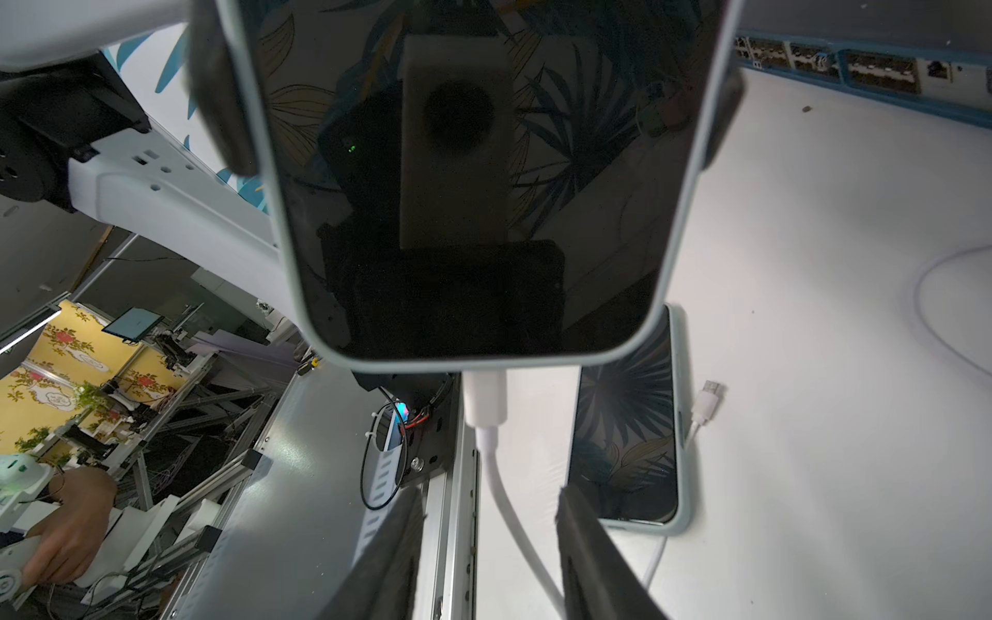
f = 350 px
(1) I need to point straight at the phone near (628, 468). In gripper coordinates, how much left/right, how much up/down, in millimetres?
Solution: 84 millimetres to the right, 89 millimetres down.
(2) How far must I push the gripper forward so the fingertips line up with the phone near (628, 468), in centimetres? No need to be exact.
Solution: 9 centimetres.
